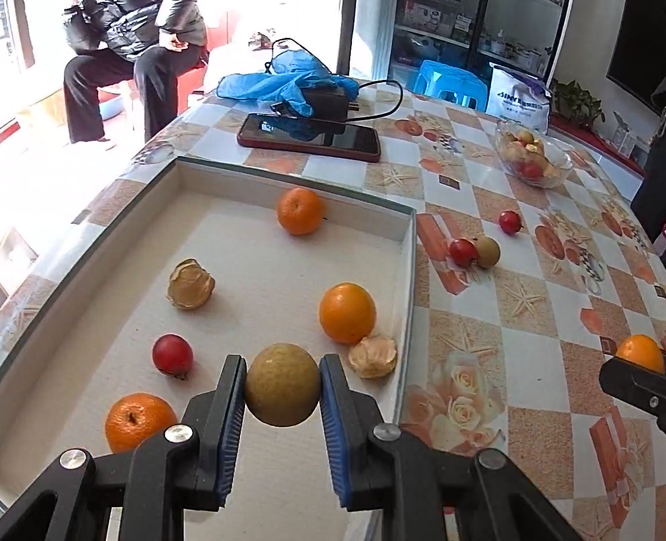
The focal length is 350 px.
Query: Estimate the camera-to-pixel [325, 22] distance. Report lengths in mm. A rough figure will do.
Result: 1241
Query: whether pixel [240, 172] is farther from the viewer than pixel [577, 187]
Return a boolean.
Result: false
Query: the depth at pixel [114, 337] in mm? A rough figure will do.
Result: 188
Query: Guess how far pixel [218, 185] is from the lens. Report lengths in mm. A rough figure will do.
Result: 286
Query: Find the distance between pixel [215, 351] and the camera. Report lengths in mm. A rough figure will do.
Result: 197
